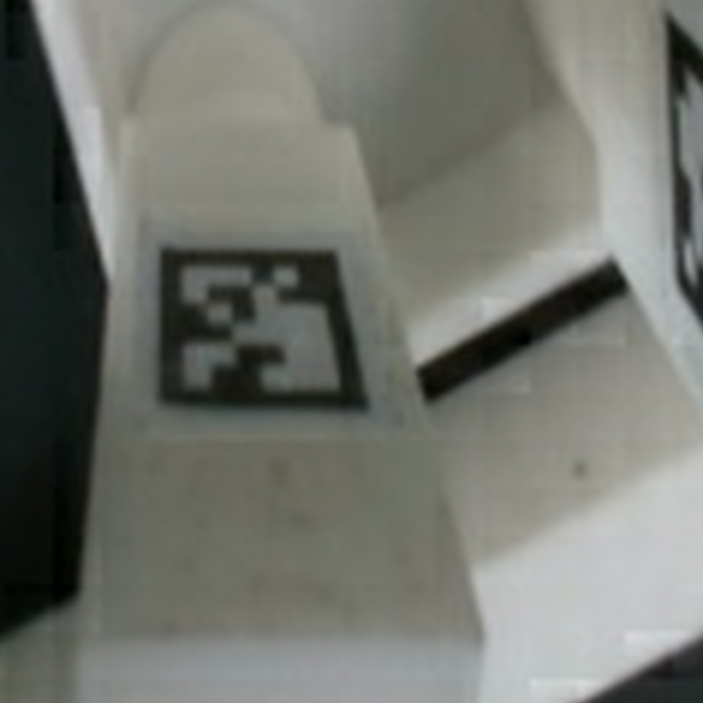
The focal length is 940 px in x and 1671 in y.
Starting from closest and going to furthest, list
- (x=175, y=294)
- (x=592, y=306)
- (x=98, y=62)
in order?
(x=175, y=294)
(x=98, y=62)
(x=592, y=306)

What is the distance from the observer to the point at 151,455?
8.0 cm

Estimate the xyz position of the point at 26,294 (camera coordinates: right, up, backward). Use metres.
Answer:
(-0.055, 0.005, -0.157)

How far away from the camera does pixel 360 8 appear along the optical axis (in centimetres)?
15.0

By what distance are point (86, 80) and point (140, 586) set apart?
62 millimetres

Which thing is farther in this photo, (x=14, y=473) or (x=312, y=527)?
(x=14, y=473)

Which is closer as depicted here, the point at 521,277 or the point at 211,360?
the point at 211,360

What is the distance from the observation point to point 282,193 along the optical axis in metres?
0.111

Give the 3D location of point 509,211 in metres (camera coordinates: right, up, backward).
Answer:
(0.025, 0.012, -0.148)

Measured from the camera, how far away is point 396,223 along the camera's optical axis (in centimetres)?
15.7

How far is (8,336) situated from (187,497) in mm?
93

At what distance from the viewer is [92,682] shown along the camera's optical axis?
0.223ft

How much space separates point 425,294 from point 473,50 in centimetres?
2.8

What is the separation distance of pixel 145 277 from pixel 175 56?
0.053m

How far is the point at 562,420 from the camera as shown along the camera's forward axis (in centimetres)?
16.0

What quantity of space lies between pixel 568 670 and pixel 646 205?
52 millimetres

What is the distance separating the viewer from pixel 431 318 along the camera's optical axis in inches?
5.49

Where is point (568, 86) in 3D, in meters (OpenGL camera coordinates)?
(0.033, 0.023, -0.144)

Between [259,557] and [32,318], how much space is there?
97mm

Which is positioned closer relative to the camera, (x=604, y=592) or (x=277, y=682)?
(x=277, y=682)

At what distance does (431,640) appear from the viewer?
0.072m

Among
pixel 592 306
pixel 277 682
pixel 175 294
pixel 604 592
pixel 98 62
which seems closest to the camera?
pixel 277 682

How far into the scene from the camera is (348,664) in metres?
0.071
